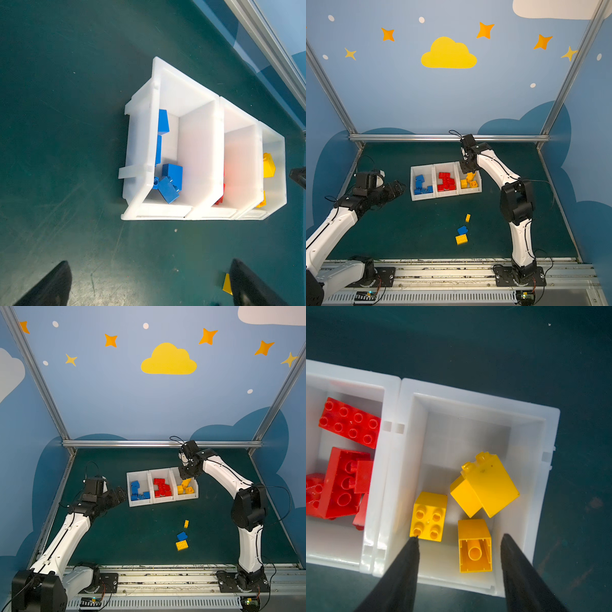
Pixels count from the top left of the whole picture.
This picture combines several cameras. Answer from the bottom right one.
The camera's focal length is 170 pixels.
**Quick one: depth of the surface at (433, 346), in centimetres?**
19.3cm

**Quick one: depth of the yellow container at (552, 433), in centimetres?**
13.2cm

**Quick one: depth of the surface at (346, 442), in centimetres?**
19.9cm

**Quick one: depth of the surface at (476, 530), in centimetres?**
18.2cm

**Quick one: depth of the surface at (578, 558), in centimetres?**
22.5cm

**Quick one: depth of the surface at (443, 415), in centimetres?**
20.0cm

